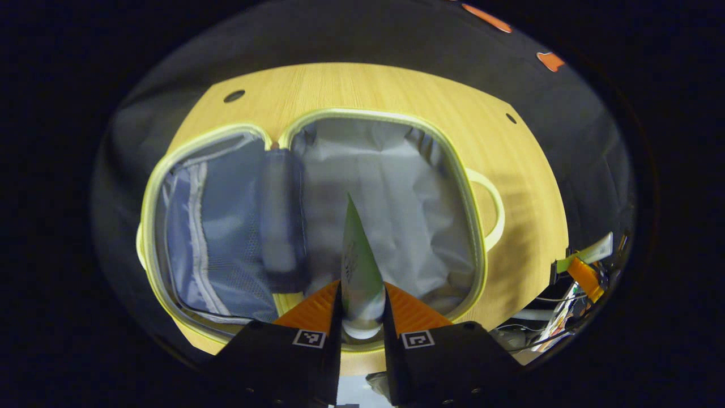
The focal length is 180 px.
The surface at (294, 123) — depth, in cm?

19.8 centimeters.

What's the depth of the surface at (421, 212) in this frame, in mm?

257 millimeters.

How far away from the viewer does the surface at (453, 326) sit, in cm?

6.3 centimeters.

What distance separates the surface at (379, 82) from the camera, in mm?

340 millimeters.

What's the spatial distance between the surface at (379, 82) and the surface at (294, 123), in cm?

29.4 centimeters.

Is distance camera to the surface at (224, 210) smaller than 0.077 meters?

No.

